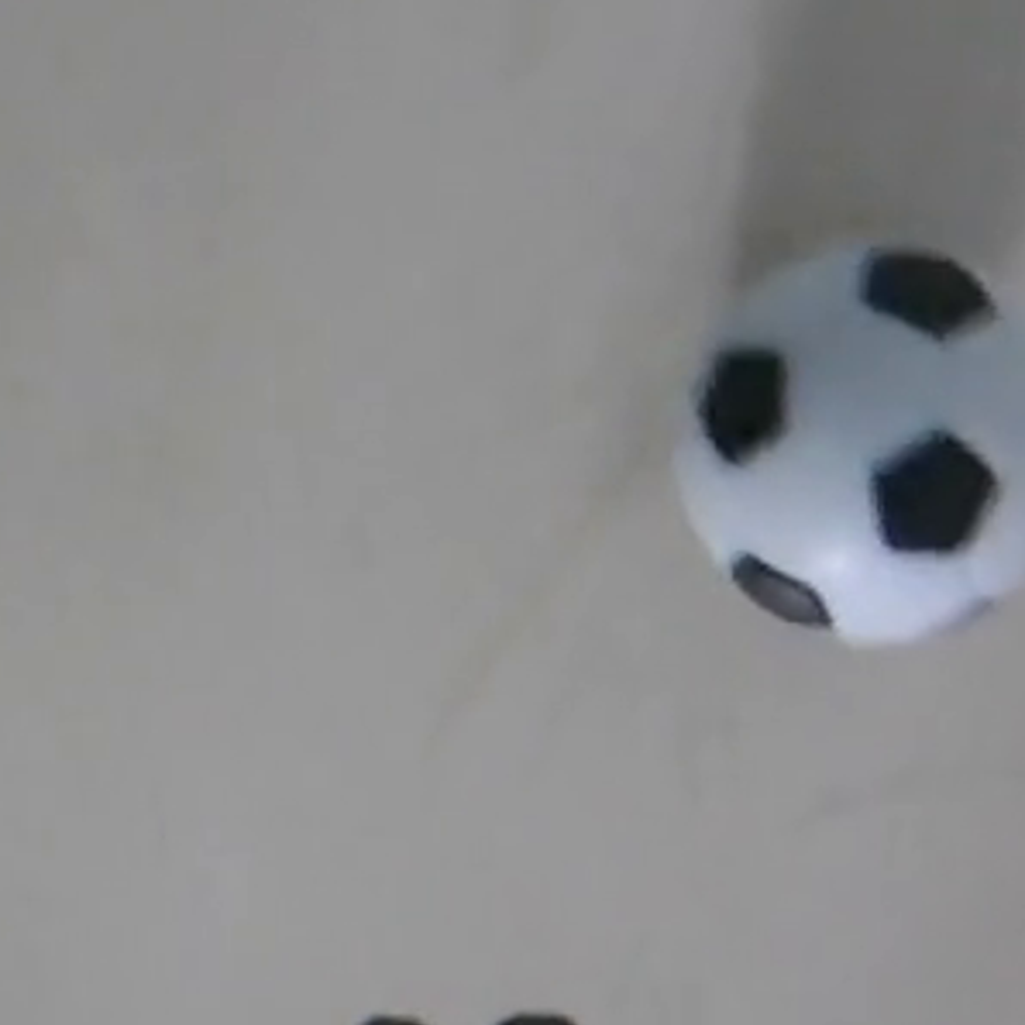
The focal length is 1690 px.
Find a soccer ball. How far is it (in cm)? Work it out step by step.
Location: (882, 435)
Edge pixels: (808, 623), (956, 267)
Span in the image = √((956 − 808)² + (623 − 267)²) = 386 px
Physical span ≈ 3.3 cm
Distance = focal length × physical span / span in the image = 1690 × 3.3 / 386 = 14.4 cm
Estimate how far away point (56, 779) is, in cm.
17.5
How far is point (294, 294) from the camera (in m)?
0.164
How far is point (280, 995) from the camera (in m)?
0.185
